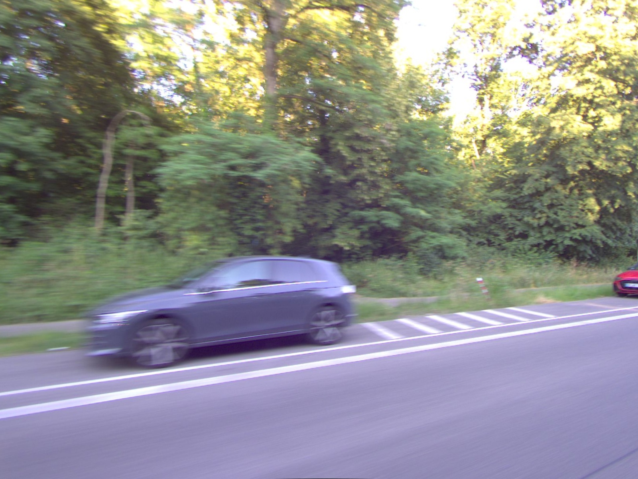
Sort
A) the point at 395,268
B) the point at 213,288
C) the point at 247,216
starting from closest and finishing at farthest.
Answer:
1. the point at 213,288
2. the point at 247,216
3. the point at 395,268

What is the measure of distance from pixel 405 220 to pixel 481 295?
1079 centimetres

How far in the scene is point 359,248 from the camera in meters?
18.7

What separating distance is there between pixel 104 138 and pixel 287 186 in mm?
6893

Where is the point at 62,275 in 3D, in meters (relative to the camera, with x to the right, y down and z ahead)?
(-6.44, 0.87, 9.98)

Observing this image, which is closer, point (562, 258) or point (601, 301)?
point (601, 301)

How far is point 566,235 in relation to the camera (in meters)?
21.8

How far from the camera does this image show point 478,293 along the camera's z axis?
471 inches

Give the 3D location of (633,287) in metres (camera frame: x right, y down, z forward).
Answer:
(12.62, 1.85, 15.46)

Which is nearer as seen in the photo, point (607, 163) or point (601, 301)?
point (601, 301)

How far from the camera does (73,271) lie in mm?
10431

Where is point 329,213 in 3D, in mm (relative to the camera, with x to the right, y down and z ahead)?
(472, -1096, 17290)

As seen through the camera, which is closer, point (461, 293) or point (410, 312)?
point (410, 312)

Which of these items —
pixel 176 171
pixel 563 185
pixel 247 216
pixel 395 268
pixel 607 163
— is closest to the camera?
pixel 176 171

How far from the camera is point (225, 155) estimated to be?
41.8 ft

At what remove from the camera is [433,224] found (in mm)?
18795

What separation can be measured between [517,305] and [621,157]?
50.0ft

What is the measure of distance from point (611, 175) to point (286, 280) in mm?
23575

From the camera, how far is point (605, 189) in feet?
71.2

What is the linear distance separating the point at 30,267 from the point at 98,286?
78.6 inches

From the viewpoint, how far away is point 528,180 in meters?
22.8

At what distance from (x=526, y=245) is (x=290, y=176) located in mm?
16471

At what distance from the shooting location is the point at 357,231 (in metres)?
18.2
